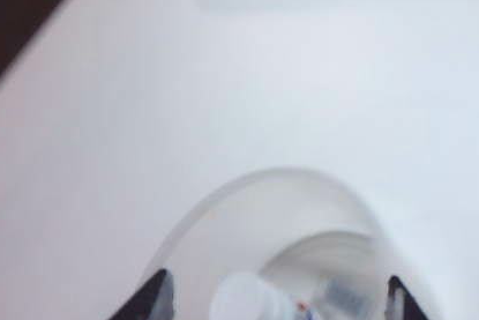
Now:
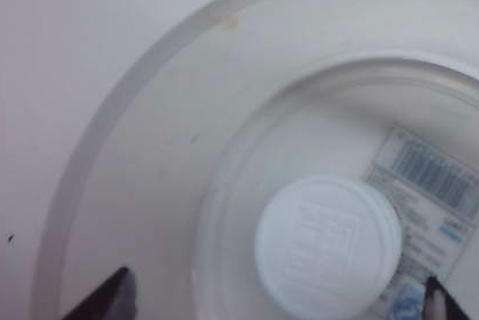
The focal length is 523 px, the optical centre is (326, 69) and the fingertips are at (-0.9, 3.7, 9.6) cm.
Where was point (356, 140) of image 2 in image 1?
[305, 284]
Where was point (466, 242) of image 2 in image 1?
out of view
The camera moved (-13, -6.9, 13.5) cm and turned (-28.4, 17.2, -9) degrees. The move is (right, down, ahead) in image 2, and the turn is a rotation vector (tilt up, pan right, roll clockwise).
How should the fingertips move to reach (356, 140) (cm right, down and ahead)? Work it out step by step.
Match in image 1: (305, 284)
Lens distortion: small
With the camera's turn undone = (305, 284) rotated by (28.4, -17.2, 9) degrees = (132, -1)
Shift in x = 132 − 356 = -224 px
Pixels from centre = 132 − 326 = -194 px
Depth = (focal length × move right − pixels from centre × move ahead) / shift = (523 × (-13) − (-194) × 13.5) / (-224) = (-6799 − (-2619)) / (-224) = -4180 / (-224) = 18.7 cm
Right of the camera = (x − centre x) × depth / focal length = (356 − 326) × 18.7 / 523 = 1.1 cm
Down from the camera = (y − centre y) × depth / focal length = (140 − 69) × 18.7 / 523 = 2.5 cm
From the fingertips = (right, down, depth) − fingertips = (1.1, 2.5, 18.7) − (-0.9, 3.7, 9.6) = (2.0, -1.2, 9.1) cm
Would the fingertips close on that exact spot? no
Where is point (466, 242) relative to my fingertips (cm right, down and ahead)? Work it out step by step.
Match in image 1: out of view, so can't triangulate
Depth by eye ≈ 17.3 cm
Right of the camera = (x − centre x) × depth / focal length = (466 − 326) × 17.3 / 523 = 4.6 cm
Down from the camera = (y − centre y) × depth / focal length = (242 − 69) × 17.3 / 523 = 5.7 cm
From the fingertips = (right, down, depth) − fingertips = (4.6, 5.7, 17.3) − (-0.9, 3.7, 9.6) = (5.5, 2.0, 7.7) cm
Would the fingertips close on that exact spot? no
